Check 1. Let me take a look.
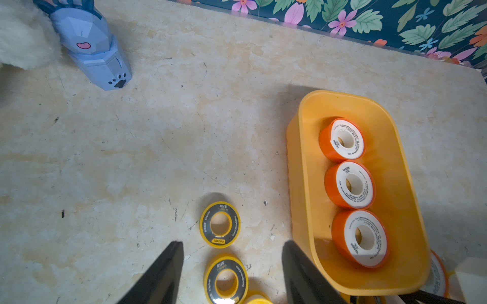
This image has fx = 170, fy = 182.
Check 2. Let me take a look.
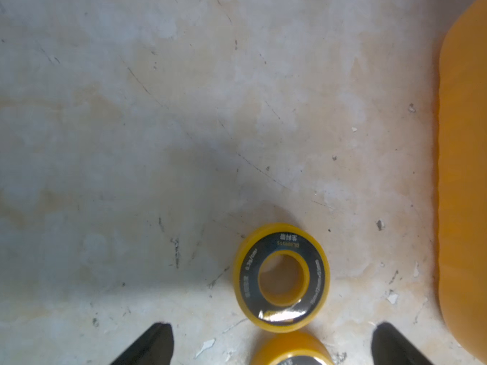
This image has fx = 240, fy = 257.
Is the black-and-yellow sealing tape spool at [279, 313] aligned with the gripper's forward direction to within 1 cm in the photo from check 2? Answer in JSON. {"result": false}
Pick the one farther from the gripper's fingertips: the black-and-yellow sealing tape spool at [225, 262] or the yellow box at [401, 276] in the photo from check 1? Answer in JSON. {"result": "yellow box"}
